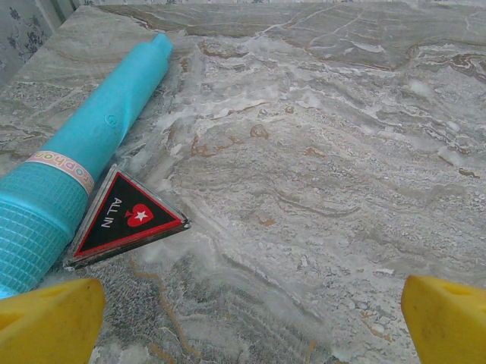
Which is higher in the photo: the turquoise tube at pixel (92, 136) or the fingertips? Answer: The turquoise tube at pixel (92, 136)
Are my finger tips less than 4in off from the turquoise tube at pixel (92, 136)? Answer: No
